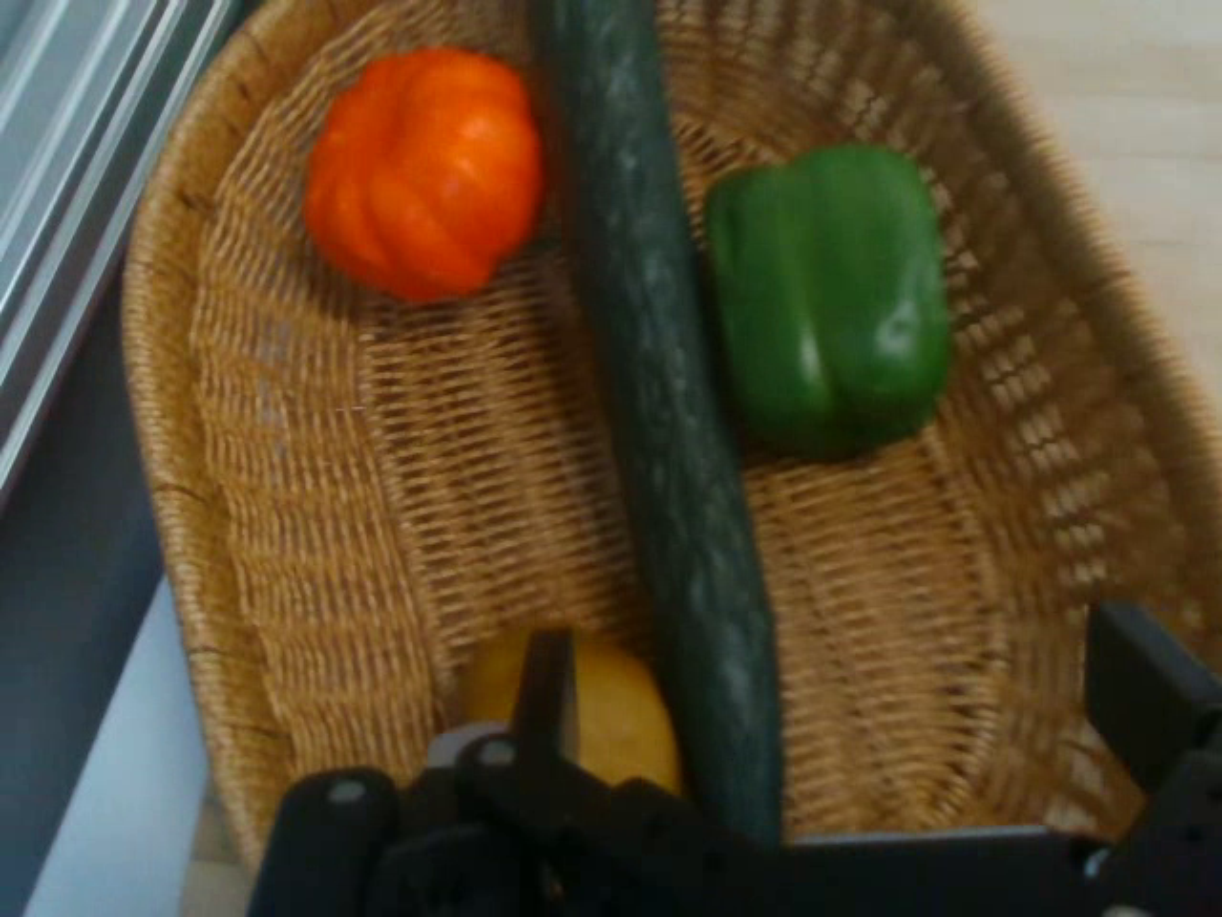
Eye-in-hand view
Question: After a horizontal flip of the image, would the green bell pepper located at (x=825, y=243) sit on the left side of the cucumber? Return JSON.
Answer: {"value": "yes"}

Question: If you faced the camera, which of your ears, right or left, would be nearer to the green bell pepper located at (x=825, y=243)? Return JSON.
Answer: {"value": "left"}

